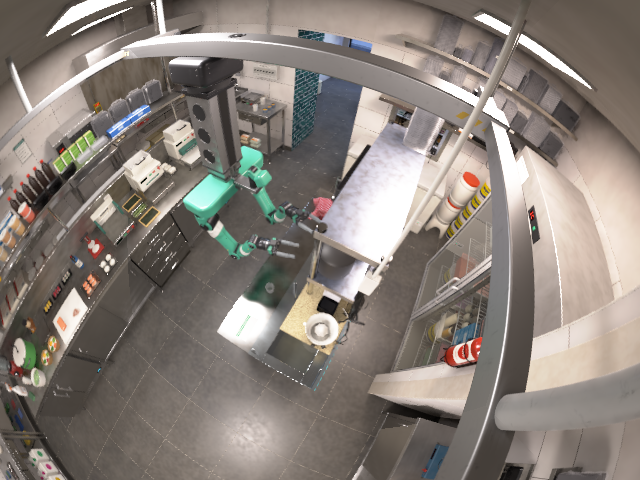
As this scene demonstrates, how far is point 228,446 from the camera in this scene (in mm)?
1706

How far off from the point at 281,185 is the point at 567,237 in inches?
134.91

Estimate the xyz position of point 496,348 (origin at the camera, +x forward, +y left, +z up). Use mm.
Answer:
(166, -159, -98)

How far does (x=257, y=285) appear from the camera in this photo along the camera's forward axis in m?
1.725

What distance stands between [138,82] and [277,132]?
9.130 feet

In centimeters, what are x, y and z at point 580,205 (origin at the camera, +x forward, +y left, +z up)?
(107.2, -195.0, 25.8)

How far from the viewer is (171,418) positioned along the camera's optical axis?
174.4 cm

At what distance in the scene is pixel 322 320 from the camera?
4.088 ft

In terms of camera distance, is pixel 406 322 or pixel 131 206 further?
pixel 406 322

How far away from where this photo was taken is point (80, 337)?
137.2cm

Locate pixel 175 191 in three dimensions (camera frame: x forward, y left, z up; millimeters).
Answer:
(2181, 1481, 497)

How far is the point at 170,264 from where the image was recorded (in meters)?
2.430

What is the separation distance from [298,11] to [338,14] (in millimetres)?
532

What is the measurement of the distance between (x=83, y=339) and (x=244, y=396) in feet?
5.684

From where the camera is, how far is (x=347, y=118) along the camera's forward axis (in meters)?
4.891

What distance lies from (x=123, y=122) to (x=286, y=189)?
7.865 feet

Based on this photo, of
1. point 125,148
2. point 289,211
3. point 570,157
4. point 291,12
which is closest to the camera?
point 289,211

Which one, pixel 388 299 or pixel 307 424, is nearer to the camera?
pixel 307 424

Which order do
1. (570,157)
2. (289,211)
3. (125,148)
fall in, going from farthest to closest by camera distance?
(125,148), (570,157), (289,211)

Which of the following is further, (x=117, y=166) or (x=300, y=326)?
(x=117, y=166)

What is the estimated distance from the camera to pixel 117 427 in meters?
1.488

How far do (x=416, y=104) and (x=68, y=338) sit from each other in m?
2.811

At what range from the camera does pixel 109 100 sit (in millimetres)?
2462
